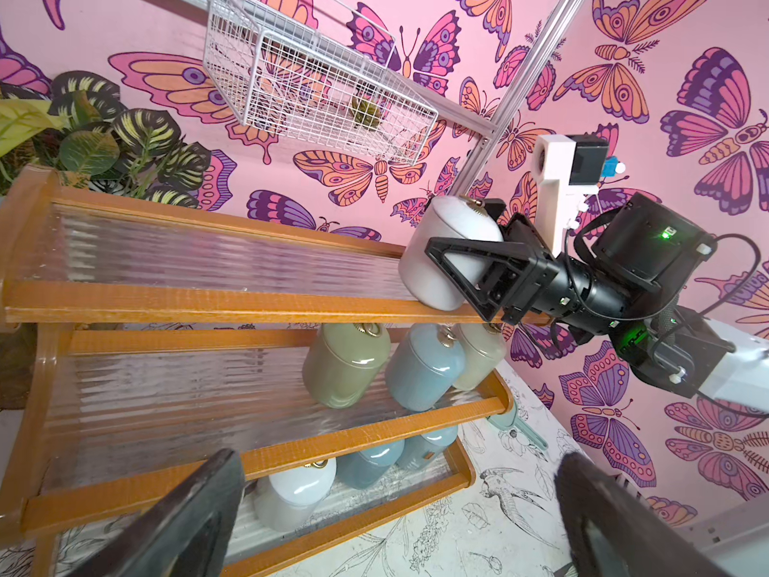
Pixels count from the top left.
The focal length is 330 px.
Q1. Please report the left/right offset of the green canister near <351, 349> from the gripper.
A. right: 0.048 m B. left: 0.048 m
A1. B

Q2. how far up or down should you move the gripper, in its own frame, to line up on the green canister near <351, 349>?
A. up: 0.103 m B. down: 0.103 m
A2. B

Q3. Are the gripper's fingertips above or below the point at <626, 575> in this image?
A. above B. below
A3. A

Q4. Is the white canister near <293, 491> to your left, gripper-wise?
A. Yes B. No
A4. A

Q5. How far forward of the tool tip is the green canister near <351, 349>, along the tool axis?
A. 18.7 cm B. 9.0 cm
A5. A

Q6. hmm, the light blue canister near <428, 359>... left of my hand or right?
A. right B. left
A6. A

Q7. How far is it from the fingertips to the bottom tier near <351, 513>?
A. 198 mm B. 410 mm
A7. B

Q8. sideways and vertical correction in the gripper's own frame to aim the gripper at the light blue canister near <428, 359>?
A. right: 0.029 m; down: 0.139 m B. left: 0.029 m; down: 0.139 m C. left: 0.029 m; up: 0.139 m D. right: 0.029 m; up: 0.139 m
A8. A

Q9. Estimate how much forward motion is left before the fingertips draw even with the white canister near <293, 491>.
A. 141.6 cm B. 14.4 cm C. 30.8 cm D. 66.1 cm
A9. B

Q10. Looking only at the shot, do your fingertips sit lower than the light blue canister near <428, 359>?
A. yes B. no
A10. A

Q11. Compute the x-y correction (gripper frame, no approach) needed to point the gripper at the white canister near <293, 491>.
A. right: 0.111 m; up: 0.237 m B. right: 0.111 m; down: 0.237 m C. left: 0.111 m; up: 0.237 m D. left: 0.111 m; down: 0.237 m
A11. D

